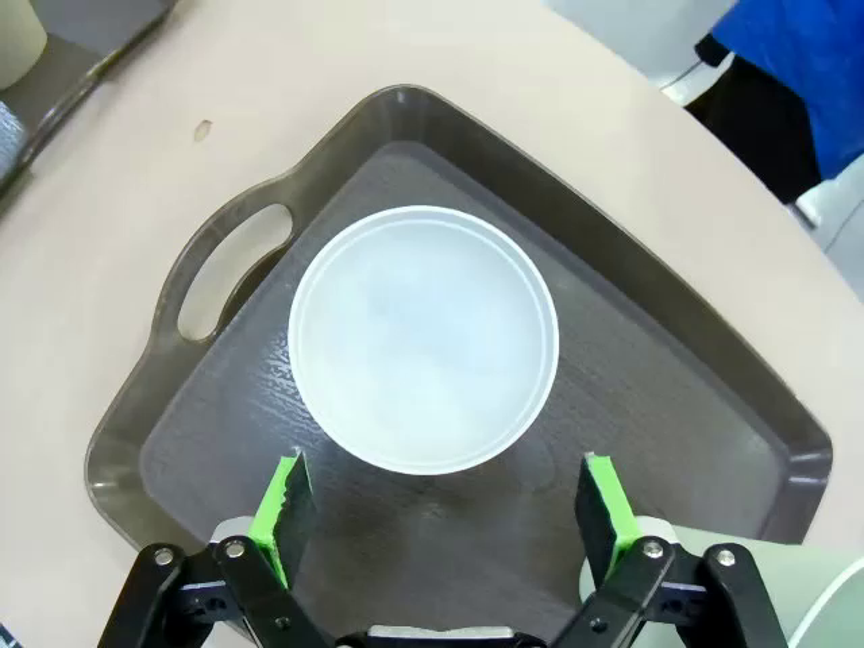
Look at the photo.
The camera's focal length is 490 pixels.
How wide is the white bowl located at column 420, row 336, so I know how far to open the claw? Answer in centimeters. 11.4 centimeters
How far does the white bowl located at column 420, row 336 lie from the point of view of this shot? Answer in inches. 9.6 inches
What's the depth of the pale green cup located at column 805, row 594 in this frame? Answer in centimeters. 9.8 centimeters
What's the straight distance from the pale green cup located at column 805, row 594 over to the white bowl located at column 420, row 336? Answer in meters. 0.201 meters
